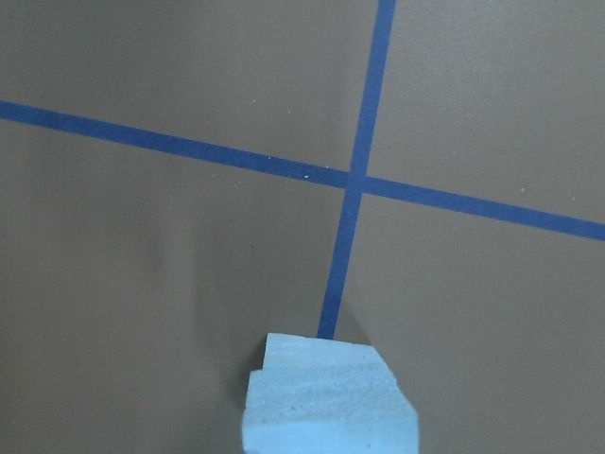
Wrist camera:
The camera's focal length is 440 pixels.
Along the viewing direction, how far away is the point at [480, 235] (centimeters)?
26.0 centimeters
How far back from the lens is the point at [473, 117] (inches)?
10.2 inches
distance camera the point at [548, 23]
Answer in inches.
10.3 inches
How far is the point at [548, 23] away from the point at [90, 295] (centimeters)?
31.2 centimeters
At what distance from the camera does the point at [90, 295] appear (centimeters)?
24.9 centimeters
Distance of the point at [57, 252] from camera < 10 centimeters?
no
